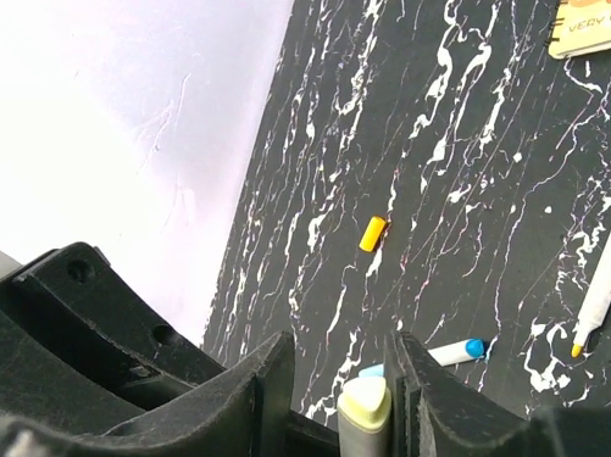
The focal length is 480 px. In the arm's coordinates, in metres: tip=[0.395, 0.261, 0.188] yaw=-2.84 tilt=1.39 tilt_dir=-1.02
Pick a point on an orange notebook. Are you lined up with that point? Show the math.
Orange notebook: at (598, 18)
Spot straight below the gripper: (609, 390)
Error right in the picture ≈ 0.045 m (measured parallel to the ground, though from here the point appears left of the landing spot)
Error up in the picture ≈ 0.207 m
Picture right, in the arm's axes = (cos(yaw), sin(yaw)) = (cos(-2.84), sin(-2.84)) = (-0.955, -0.297)
Picture up, in the arm's axes = (-sin(yaw), cos(yaw)) = (0.297, -0.955)
Move = error right × picture right + error up × picture up = 0.045 × (-0.955, -0.297) + 0.207 × (0.297, -0.955) = (0.019, -0.211) m
Goal = tip + move = (0.395, 0.261) + (0.019, -0.211) = (0.414, 0.050) m
Length of the move = √(0.019² + (-0.211)²) = 0.212 m
Lined up (within 0.02 m)? 0.212 ≥ 0.02, so no
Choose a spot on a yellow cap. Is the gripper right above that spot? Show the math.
Yellow cap: at (376, 228)
Spot straight below the gripper: (609, 390)
Error right in the picture ≈ -0.168 m
Error up in the picture ≈ 0.162 m
Picture right, in the arm's axes = (cos(yaw), sin(yaw)) = (cos(-2.84), sin(-2.84)) = (-0.955, -0.297)
Picture up, in the arm's axes = (-sin(yaw), cos(yaw)) = (0.297, -0.955)
Move = error right × picture right + error up × picture up = -0.168 × (-0.955, -0.297) + 0.162 × (0.297, -0.955) = (0.209, -0.105) m
Goal = tip + move = (0.395, 0.261) + (0.209, -0.105) = (0.604, 0.156) m
Length of the move = √(0.209² + (-0.105)²) = 0.234 m
Lined up (within 0.02 m)? 0.234 ≥ 0.02, so no
